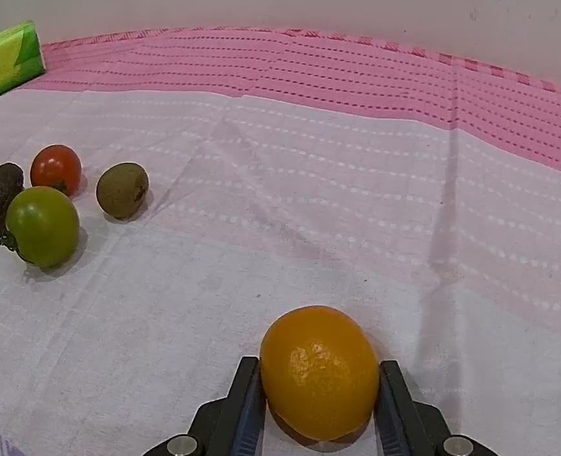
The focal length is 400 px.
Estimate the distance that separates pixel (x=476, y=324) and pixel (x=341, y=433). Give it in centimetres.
About 6.8cm, straight-line.
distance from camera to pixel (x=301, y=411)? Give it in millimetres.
96mm or so.
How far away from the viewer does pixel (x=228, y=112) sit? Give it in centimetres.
It's 25.0cm away.
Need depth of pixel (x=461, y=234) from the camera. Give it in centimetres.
It's roughly 16.3cm from the lens.
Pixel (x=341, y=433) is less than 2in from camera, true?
No
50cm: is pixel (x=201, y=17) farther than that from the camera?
No
